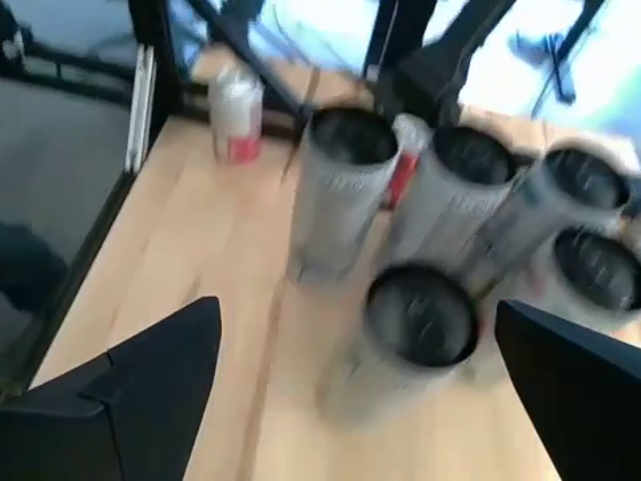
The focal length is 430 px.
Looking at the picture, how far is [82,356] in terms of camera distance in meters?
0.448

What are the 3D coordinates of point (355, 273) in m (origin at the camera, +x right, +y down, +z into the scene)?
(0.031, 0.028, 0.374)

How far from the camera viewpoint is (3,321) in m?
1.076

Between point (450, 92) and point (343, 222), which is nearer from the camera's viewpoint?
point (343, 222)

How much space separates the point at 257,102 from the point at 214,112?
0.183ft

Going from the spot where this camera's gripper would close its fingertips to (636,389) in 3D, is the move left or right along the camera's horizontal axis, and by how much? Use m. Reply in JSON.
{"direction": "right", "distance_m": 0.036}

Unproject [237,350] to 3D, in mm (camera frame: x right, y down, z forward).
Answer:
(-90, 120, 472)

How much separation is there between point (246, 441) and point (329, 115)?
331 millimetres

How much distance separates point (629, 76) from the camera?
2426 millimetres

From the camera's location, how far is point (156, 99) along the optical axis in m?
0.597

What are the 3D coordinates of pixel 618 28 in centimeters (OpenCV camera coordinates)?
(188.4, -133.6, 266.1)

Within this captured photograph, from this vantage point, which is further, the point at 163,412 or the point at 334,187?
the point at 334,187

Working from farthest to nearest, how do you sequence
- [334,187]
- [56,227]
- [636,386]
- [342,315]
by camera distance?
[56,227]
[342,315]
[334,187]
[636,386]

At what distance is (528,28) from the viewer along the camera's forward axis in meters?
2.458

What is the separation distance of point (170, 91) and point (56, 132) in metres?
1.298

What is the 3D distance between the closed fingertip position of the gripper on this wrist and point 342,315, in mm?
247

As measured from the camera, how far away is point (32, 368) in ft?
1.423

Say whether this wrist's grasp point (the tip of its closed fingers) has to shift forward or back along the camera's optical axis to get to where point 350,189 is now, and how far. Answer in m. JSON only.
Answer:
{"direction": "forward", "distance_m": 0.135}

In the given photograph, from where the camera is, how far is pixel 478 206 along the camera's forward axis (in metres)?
0.247

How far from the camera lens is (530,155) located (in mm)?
689

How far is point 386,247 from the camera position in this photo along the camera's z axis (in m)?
0.325

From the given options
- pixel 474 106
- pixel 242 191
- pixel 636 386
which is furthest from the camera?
pixel 474 106

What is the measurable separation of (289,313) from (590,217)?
22.0 cm

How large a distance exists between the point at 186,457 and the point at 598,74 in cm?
298.0

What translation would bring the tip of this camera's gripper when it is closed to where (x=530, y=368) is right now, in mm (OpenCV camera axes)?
(32, 9, -18)

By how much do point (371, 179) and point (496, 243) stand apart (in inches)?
4.62

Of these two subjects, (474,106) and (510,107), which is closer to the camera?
(474,106)
